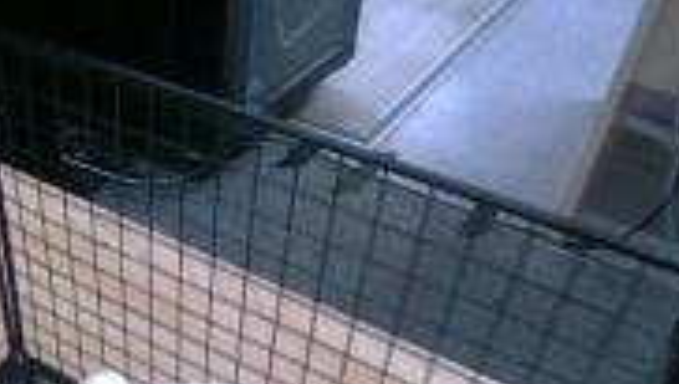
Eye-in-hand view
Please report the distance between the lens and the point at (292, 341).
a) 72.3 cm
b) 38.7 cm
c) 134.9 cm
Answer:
b)
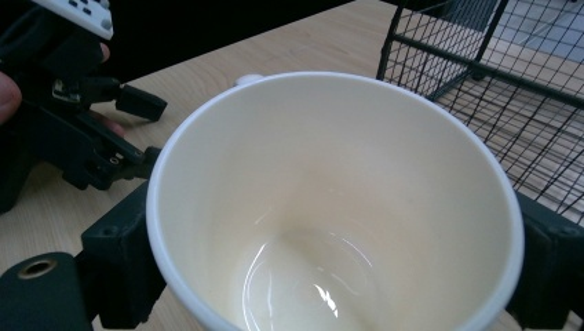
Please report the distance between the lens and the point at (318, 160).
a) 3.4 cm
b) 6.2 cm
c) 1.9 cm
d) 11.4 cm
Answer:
d)
